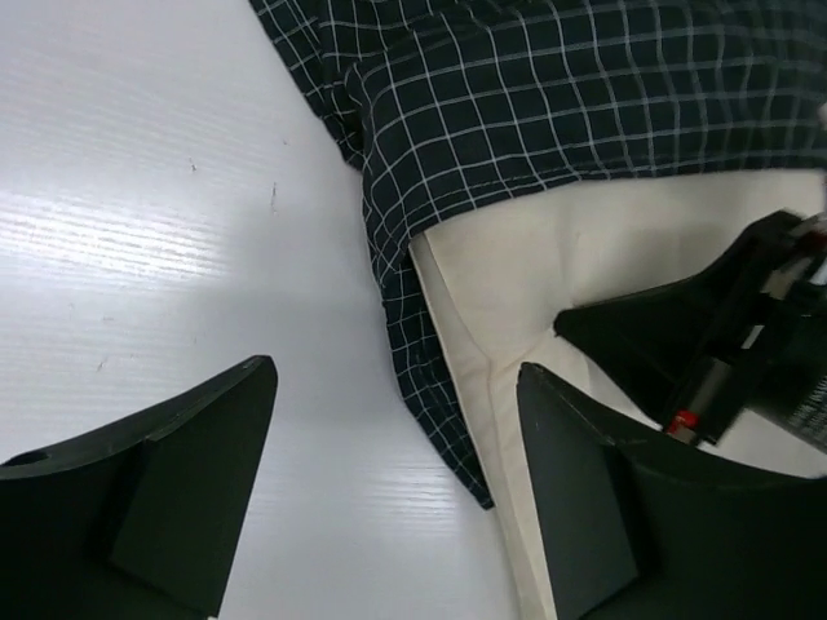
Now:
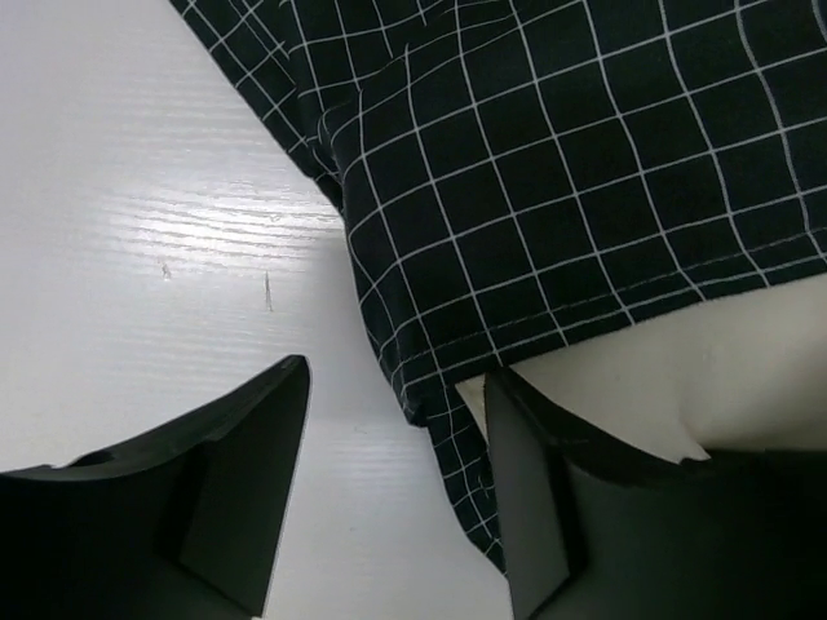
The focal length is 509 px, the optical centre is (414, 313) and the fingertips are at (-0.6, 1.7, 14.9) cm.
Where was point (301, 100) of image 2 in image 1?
[324, 59]
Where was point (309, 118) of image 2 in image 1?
[329, 73]
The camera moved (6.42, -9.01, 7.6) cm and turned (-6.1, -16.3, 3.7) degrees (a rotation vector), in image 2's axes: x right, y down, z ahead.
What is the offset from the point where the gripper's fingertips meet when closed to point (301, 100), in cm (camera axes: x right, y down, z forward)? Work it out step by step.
Match in image 1: (324, 59)
Lens distortion: small
Without the rotation = (324, 59) rotated by (6.1, 16.3, -3.7) degrees = (450, -7)
Disparity in x = 450 - 301 = 149 px
Pixels from centre = 450 - 414 = 36 px
Depth = (focal length * move right - pixels from centre * move ahead) / disparity = (509 * 6.42 - 36 * 7.6) / 149 = (3267.78 - 273.6) / 149 = 2994.18 / 149 = 20.1 cm
Right of the camera = (x - centre x) * depth / focal length = (301 - 414) * 20.1 / 509 = -4.5 cm
Down from the camera = (y - centre y) * depth / focal length = (100 - 313) * 20.1 / 509 = -8.4 cm
Offset = (right, down, depth) - fingertips = (-4.5, -8.4, 20.1) - (-0.6, 1.7, 14.9) = (-3.9, -10.1, 5.2) cm
If I closed now, would that point be between the fingertips? no
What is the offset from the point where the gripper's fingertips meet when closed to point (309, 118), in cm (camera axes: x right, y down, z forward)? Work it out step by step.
Match in image 1: (329, 73)
Lens distortion: small
Without the rotation = (329, 73) rotated by (6.1, 16.3, -3.7) degrees = (456, 8)
Disparity in x = 456 - 309 = 147 px
Pixels from centre = 456 - 414 = 42 px
Depth = (focal length * move right - pixels from centre * move ahead) / disparity = (509 * 6.42 - 42 * 7.6) / 147 = (3267.78 - 319.2) / 147 = 2948.58 / 147 = 20.1 cm
Right of the camera = (x - centre x) * depth / focal length = (309 - 414) * 20.1 / 509 = -4.1 cm
Down from the camera = (y - centre y) * depth / focal length = (118 - 313) * 20.1 / 509 = -7.7 cm
Offset = (right, down, depth) - fingertips = (-4.1, -7.7, 20.1) - (-0.6, 1.7, 14.9) = (-3.5, -9.4, 5.2) cm
If I closed now, would that point be between the fingertips? no
